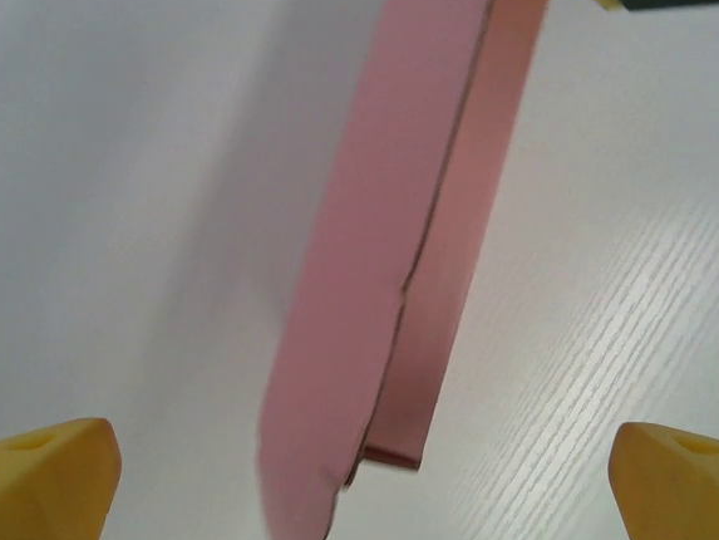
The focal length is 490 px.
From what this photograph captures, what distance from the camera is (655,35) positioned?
0.235 metres

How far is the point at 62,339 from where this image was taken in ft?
0.806

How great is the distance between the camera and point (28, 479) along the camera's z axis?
0.233 ft

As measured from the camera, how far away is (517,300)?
0.766 ft

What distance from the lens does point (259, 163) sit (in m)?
0.245

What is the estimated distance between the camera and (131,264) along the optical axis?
0.246 m

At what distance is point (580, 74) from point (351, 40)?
0.114 m

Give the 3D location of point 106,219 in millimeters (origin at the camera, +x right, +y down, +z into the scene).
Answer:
(-128, -26, 247)

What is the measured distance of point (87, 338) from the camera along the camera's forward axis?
0.245 m

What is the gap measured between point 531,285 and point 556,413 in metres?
0.061

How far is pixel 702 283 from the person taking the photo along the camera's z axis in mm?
230

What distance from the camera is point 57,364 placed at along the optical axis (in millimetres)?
245

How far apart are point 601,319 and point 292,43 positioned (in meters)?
0.203

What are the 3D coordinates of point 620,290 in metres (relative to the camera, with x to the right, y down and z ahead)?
(0.124, 0.010, 0.231)

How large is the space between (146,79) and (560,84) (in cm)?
20.8

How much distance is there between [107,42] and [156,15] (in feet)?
0.094

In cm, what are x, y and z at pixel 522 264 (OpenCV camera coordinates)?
(7.8, -0.3, 23.4)
